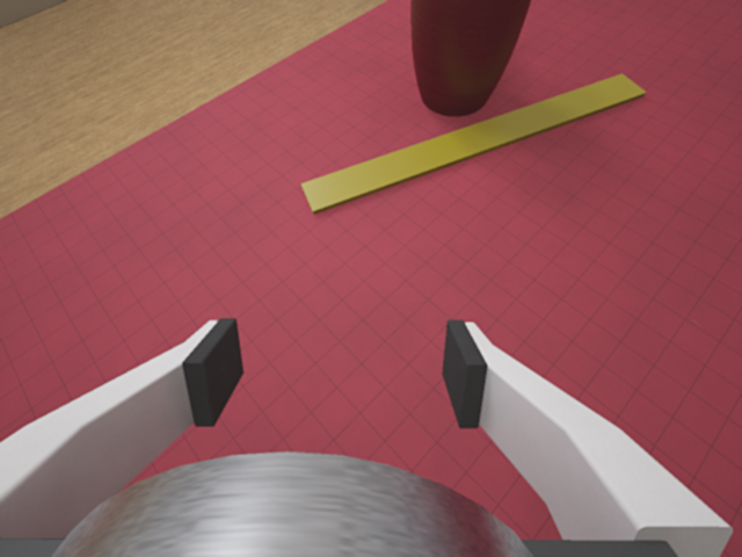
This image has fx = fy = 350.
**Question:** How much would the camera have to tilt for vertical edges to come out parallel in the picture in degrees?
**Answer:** 62

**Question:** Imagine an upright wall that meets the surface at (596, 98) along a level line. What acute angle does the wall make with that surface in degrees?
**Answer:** 90

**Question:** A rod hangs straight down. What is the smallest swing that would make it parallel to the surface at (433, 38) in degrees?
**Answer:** 3

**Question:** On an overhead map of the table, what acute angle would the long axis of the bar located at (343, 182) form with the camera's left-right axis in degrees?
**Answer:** 23

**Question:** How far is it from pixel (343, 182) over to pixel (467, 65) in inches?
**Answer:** 5

